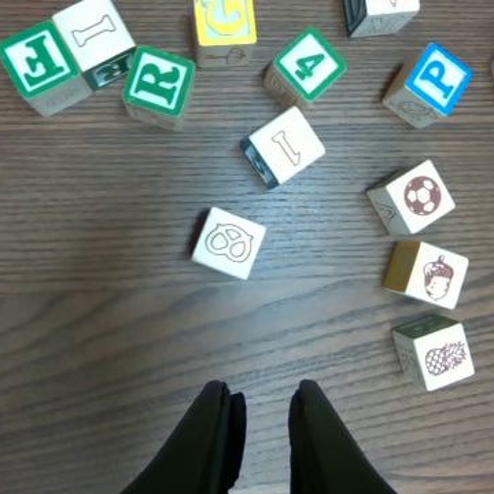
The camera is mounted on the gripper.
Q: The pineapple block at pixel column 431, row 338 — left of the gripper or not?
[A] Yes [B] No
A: [B] No
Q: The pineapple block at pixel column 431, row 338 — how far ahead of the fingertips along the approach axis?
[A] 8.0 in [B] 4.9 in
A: [B] 4.9 in
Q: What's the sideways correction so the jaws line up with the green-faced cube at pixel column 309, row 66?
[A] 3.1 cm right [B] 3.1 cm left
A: [A] 3.1 cm right
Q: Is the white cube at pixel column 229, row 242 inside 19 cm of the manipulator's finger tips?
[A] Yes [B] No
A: [A] Yes
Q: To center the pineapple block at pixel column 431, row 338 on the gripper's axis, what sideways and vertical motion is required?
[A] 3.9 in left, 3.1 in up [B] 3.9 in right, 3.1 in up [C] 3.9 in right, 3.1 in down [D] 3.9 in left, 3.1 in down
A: [C] 3.9 in right, 3.1 in down
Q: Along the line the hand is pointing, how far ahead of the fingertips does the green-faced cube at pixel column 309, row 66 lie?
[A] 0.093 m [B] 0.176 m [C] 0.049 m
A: [B] 0.176 m
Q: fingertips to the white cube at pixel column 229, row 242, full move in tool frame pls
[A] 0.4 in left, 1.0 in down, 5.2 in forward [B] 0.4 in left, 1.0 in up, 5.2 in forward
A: [A] 0.4 in left, 1.0 in down, 5.2 in forward
